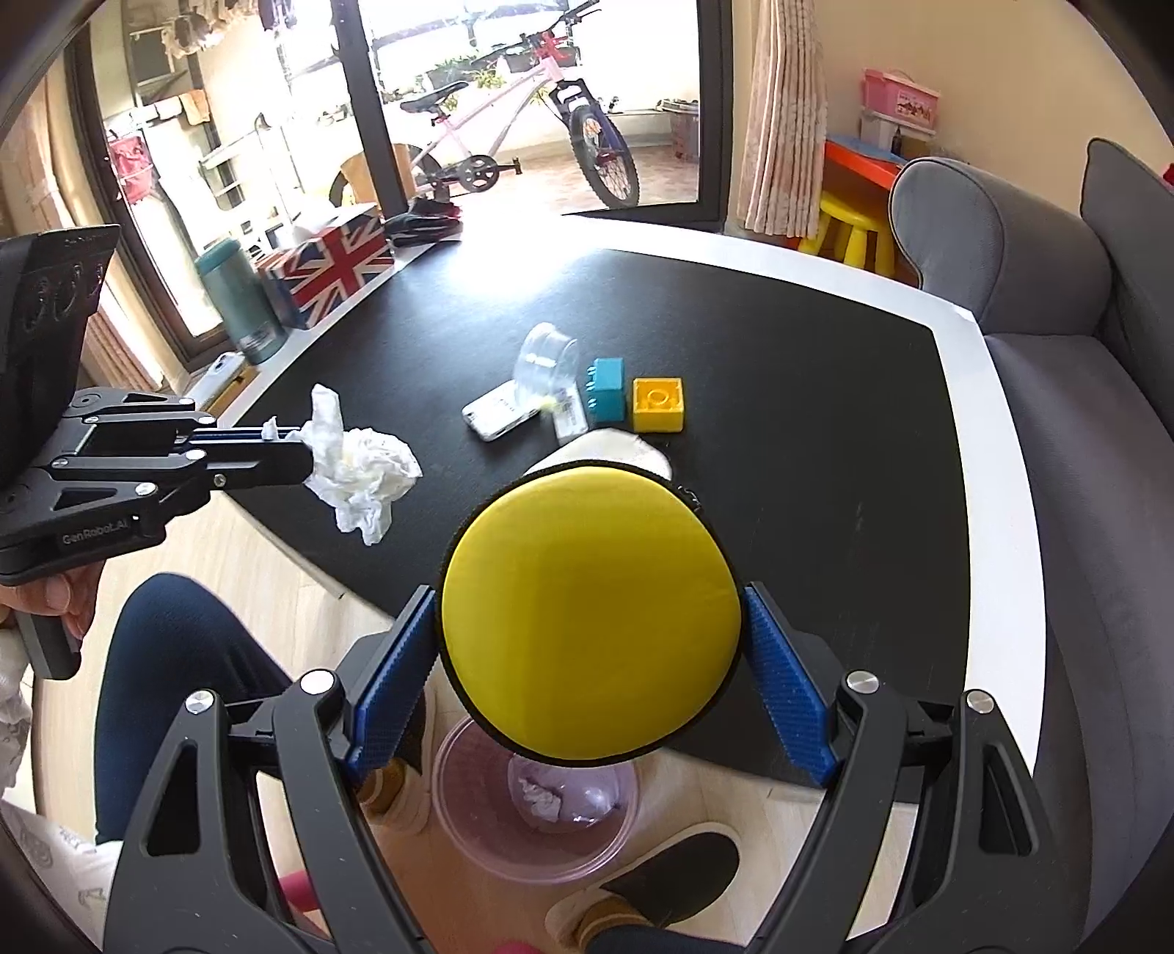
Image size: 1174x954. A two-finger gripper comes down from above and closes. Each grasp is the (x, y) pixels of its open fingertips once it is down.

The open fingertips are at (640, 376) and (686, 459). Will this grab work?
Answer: Yes

